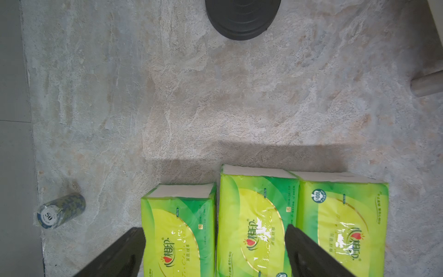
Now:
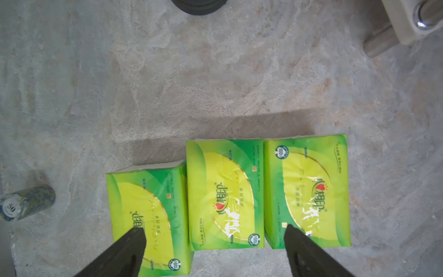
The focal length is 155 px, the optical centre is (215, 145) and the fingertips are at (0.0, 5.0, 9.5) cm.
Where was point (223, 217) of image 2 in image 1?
[253, 253]
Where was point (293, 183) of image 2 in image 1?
[328, 228]
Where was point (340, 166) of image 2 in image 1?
[380, 217]
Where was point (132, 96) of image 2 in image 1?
[165, 116]
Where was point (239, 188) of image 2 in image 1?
[271, 227]
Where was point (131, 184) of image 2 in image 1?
[165, 211]
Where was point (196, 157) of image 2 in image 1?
[231, 192]
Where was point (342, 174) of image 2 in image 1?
[381, 225]
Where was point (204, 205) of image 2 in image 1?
[234, 239]
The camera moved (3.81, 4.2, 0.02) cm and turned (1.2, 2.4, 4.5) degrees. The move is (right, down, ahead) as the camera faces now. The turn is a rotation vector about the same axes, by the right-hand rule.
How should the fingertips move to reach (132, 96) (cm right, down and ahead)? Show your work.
Match in image 1: (165, 116)
Lens distortion: small
With the camera's turn undone = (165, 116) rotated by (-1.2, -2.4, -4.5) degrees = (156, 123)
Disparity in y = 123 - 96 = 27 px
Pixels from centre = 123 - 145 = -22 px
Depth = (focal length * move down - pixels from centre * move ahead) / disparity = (155 * 4.2 - (-22) * 0.02) / 27 = (651 - (-0.44)) / 27 = 651.44 / 27 = 24.1 cm
Right of the camera ≈ -12.9 cm
Down from the camera ≈ -7.2 cm
Offset = (right, down, depth) - fingertips = (-12.9, -7.2, 24.1) - (0.0, 5.0, 9.5) = (-12.9, -12.2, 14.6) cm
Between the fingers? no
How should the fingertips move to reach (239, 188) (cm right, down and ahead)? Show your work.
Match in image 1: (271, 227)
Lens distortion: small, but non-square pixels can throw off triangulation
Estimated depth ≈ 18.7 cm
Right of the camera ≈ 2.9 cm
Down from the camera ≈ 4.9 cm
Offset = (right, down, depth) - fingertips = (2.9, 4.9, 18.7) - (0.0, 5.0, 9.5) = (2.9, -0.1, 9.2) cm
Between the fingers? no
